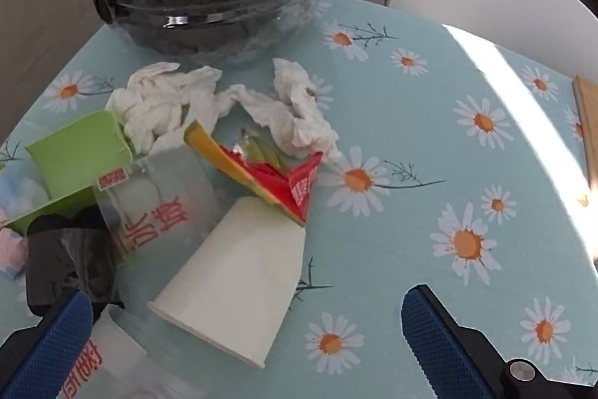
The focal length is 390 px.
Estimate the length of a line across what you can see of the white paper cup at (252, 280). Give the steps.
Real size ≈ 6.5 cm
Opposite edges: (196, 250), (290, 301)
Size in the image = sqrt((290 - 196)^2 + (301 - 250)^2) = 107 px
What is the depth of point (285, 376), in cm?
22.8
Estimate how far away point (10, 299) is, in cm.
26.4
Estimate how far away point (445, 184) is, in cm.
29.0
